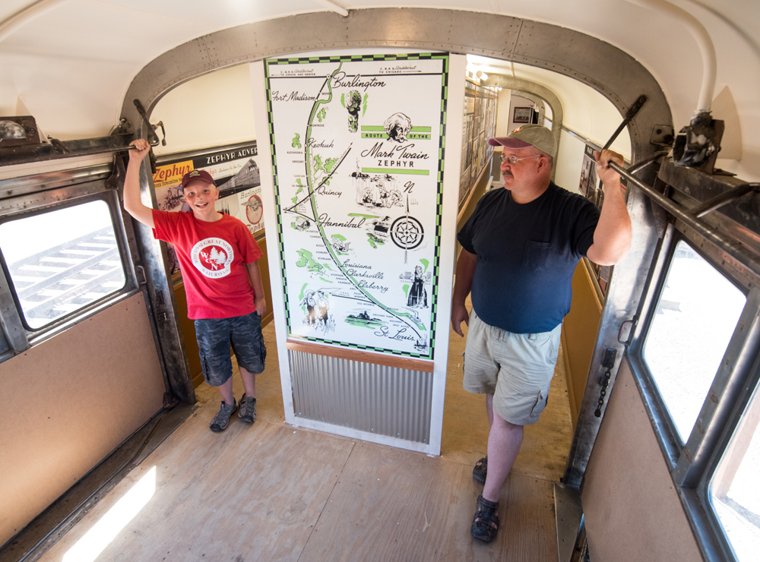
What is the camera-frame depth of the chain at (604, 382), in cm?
250.6
